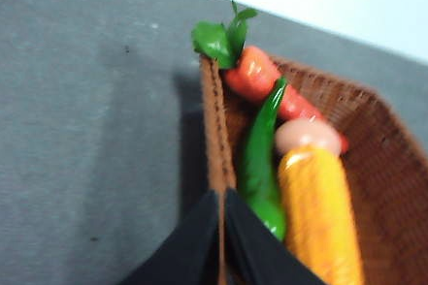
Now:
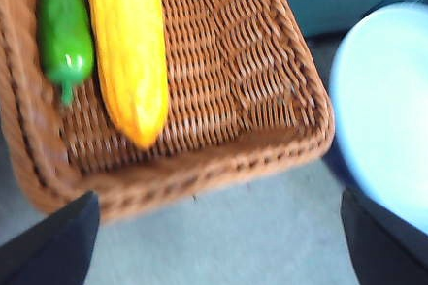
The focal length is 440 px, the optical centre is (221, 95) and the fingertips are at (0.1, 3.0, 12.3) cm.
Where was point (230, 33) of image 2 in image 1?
[409, 260]
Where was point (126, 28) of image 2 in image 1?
[322, 207]
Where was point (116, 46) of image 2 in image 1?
[312, 219]
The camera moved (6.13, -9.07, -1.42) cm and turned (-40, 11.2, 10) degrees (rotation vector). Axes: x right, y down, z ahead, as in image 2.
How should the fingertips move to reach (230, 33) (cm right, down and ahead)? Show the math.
In image 1: (409, 260)
Lens distortion: small
With the camera's turn undone = (409, 260) rotated by (40, -11.2, -10) degrees = (310, -87)
Disparity in y = -87 − 33 = -120 px
Pixels from centre = -87 − 95 = -182 px
Depth = (focal length × move down − pixels from centre × move ahead) / disparity = (440 × (-9.07) − (-182) × (-1.42)) / (-120) = (-3990.8 − 258.44) / (-120) = -4249.24 / (-120) = 35.4 cm
Right of the camera = (x − centre x) × depth / focal length = (230 − 221) × 35.4 / 440 = 0.7 cm
Down from the camera = (y − centre y) × depth / focal length = (33 − 95) × 35.4 / 440 = -5.0 cm
From the fingertips = (right, down, depth) − fingertips = (0.7, -5.0, 35.4) − (0.1, 3.0, 12.3) = (0.6, -8.0, 23.1) cm
Between the fingers? no
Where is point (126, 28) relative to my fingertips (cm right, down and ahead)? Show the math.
In image 1: (322, 207)
Lens distortion: small
With the camera's turn undone = (322, 207) rotated by (40, -11.2, -10) degrees = (226, -128)
Disparity in y = -128 − 28 = -156 px
Pixels from centre = -128 − 95 = -223 px
Depth = (focal length × move down − pixels from centre × move ahead) / disparity = (440 × (-9.07) − (-223) × (-1.42)) / (-156) = (-3990.8 − 316.66) / (-156) = -4307.46 / (-156) = 27.6 cm
Right of the camera = (x − centre x) × depth / focal length = (126 − 221) × 27.6 / 440 = -6.0 cm
Down from the camera = (y − centre y) × depth / focal length = (28 − 95) × 27.6 / 440 = -4.2 cm
From the fingertips = (right, down, depth) − fingertips = (-6.0, -4.2, 27.6) − (0.1, 3.0, 12.3) = (-6.1, -7.2, 15.3) cm
Between the fingers? no
